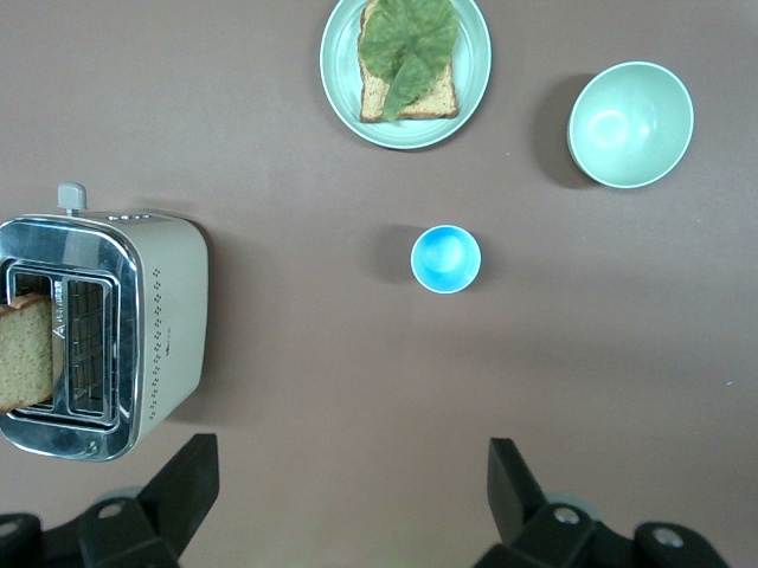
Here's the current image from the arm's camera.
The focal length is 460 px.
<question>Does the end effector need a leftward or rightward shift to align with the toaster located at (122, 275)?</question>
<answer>left</answer>
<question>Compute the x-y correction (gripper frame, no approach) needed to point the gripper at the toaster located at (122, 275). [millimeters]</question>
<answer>left: 235 millimeters, up: 52 millimeters</answer>
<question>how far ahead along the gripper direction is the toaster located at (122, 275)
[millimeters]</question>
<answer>around 270 millimeters</answer>
